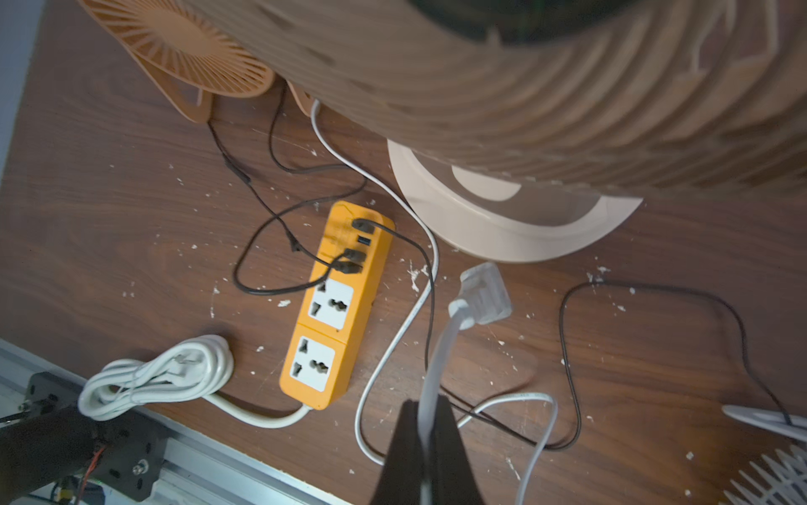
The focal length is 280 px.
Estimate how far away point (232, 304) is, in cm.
29.2
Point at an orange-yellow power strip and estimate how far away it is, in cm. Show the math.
Pixel: (334, 312)
Edge pixels: (304, 297), (368, 316)
Size in the image = √((368 − 304)² + (316 − 297)²) = 67 px
Physical size ≈ 5.6 cm
Distance = focal length × physical size / size in the image = 280 × 5.6 / 67 = 23.4 cm
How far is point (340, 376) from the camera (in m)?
0.234
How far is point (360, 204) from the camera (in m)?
0.268
